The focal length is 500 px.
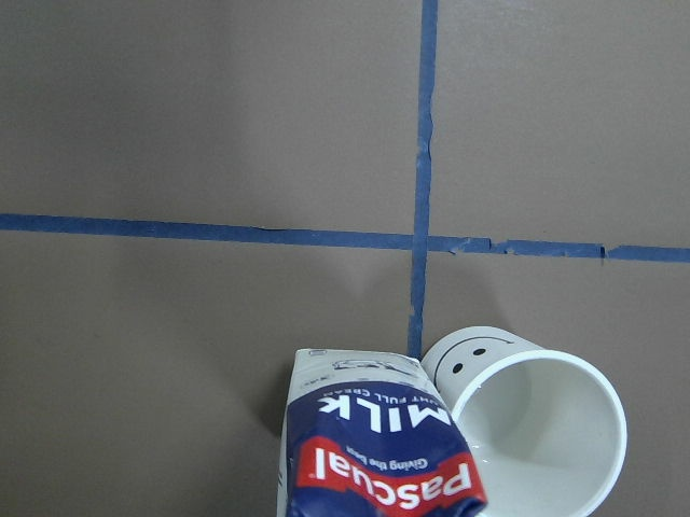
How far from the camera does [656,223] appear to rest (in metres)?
0.342

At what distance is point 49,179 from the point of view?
0.297 m

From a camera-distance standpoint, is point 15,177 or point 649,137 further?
point 649,137

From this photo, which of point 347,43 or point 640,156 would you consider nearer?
point 347,43

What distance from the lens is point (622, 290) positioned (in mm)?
342

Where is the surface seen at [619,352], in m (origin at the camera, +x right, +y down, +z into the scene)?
(0.189, 0.063, 0.345)

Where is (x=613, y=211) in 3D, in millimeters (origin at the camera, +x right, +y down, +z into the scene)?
(181, -34, 338)

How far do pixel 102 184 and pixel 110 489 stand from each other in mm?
189

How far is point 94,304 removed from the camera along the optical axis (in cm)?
30.5

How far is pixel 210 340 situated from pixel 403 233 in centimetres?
14.0

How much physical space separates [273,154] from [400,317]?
0.431ft

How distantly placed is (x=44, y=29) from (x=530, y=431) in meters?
0.382

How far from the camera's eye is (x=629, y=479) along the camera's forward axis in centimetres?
35.2

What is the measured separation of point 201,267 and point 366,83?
154 mm

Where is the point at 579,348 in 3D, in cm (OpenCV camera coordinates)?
(15.9, 5.9, 34.1)

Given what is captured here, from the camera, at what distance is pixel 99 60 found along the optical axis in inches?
11.66

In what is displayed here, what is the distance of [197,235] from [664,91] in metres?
0.323

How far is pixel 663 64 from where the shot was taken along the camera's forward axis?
33.5 cm

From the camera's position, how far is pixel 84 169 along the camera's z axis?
29.9cm

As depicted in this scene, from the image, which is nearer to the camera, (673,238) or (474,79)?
(474,79)

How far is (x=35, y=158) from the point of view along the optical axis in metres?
0.296
